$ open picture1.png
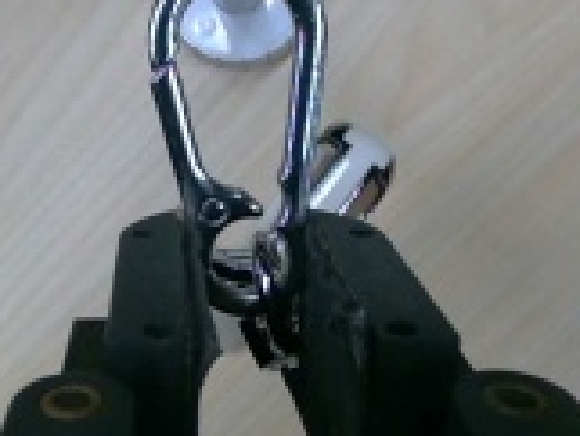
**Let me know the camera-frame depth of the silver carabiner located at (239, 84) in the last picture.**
Approximately 32.2cm.

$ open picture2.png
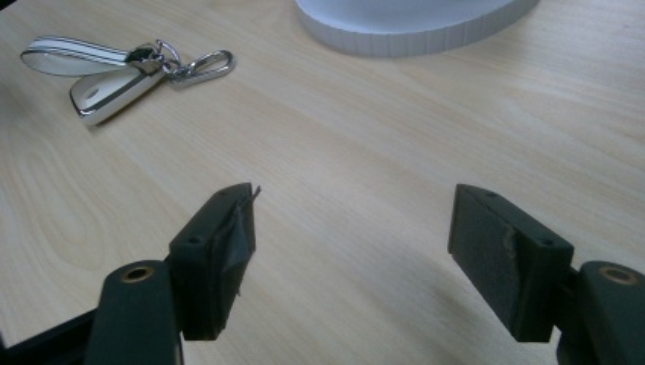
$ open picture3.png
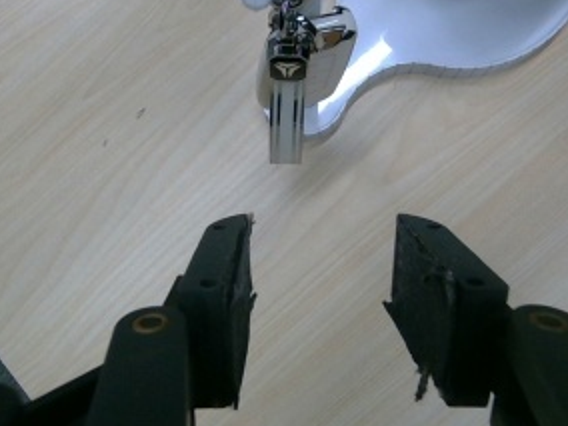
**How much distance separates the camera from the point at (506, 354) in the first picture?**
About 32.3cm from the camera.

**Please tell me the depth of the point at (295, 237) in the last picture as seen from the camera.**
Approximately 29.6cm.

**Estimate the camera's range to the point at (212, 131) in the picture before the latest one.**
Somewhere near 19.7cm.

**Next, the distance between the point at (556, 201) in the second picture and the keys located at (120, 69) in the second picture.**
26.2cm or so.

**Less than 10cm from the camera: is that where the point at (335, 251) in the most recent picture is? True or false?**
false

